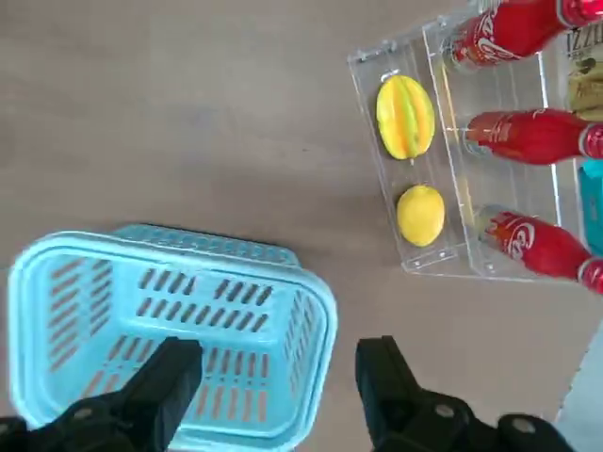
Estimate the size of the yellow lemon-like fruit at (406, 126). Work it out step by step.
Actual span ≈ 10.3 cm
Opposite edges: (398, 74), (412, 158)
Apparent span = √((412 − 398)² + (158 − 74)²) = 85 px
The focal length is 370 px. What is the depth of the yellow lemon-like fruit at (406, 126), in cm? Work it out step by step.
Distance from the camera = focal length × actual span / apparent span = 370 × 10.3 / 85 = 44.8 cm
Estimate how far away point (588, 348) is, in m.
0.627
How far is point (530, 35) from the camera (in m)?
0.286
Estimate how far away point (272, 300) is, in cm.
56.0
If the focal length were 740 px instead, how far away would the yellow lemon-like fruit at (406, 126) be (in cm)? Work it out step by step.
Distance from the camera = focal length × actual span / apparent span = 740 × 10.3 / 85 = 89.7 cm
